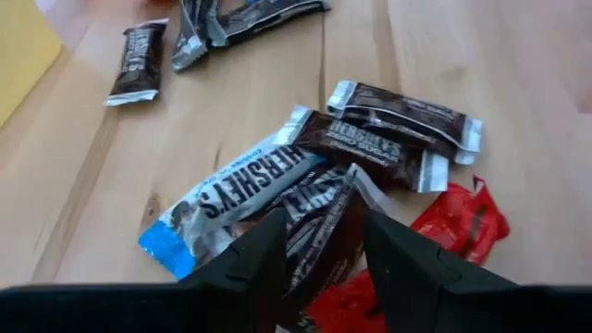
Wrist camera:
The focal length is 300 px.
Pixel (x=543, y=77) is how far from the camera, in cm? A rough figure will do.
Around 17 cm
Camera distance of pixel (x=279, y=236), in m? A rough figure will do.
Around 0.08 m
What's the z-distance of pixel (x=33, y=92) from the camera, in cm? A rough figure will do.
Around 19 cm
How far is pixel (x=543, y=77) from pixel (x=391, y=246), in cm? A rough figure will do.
Around 16 cm
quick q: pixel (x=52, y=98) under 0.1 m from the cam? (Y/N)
N
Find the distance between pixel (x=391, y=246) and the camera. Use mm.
Around 81 mm
